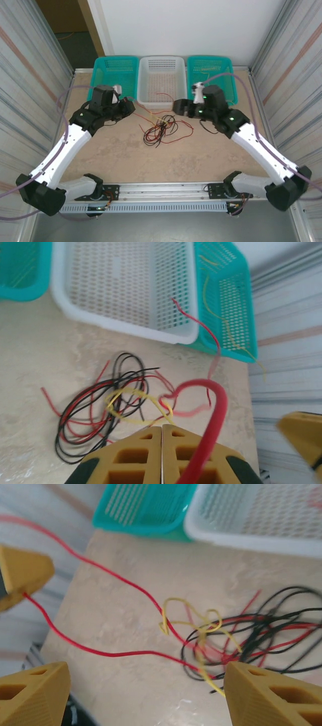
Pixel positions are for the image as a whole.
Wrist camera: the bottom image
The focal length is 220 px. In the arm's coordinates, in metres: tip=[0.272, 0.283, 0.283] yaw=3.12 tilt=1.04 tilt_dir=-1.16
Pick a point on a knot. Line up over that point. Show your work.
Knot: at (202, 630)
Where the gripper would land: (264, 686)
Error right in the image ≈ -0.076 m
Error up in the image ≈ 0.088 m
Image right, in the arm's axes = (cos(yaw), sin(yaw)) = (cos(3.12), sin(3.12)) = (-1.000, 0.022)
Image up, in the arm's axes = (-sin(yaw), cos(yaw)) = (-0.022, -1.000)
Move = error right * image right + error up * image up = -0.076 * (-1.000, 0.022) + 0.088 * (-0.022, -1.000) = (0.074, -0.090) m
Goal = tip + move = (0.272, 0.283) + (0.074, -0.090) = (0.346, 0.193) m
Distance to move = sqrt(0.074^2 + (-0.090)^2) = 0.117 m
Lined up before moving (within 0.02 m)? 0.117 >= 0.02, so no
